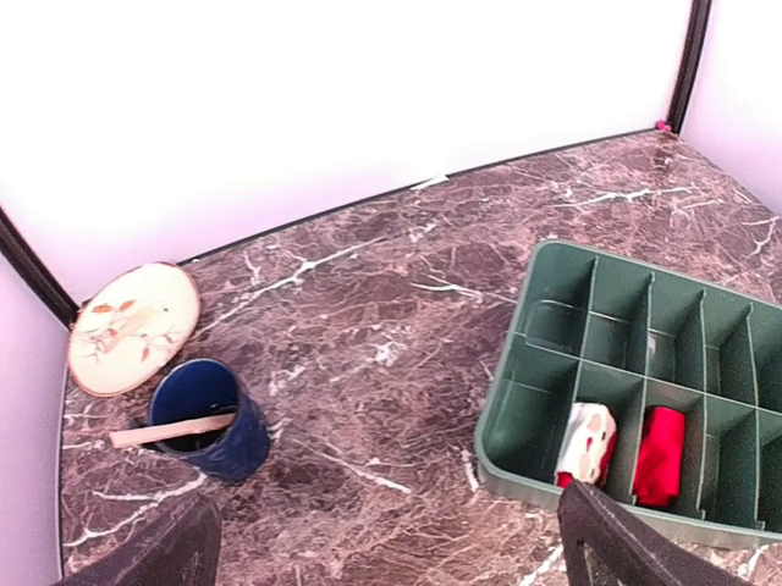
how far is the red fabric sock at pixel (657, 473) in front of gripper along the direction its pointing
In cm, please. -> Approx. 12.3 cm
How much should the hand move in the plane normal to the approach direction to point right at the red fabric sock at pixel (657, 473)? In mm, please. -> Right by 220 mm; down by 155 mm
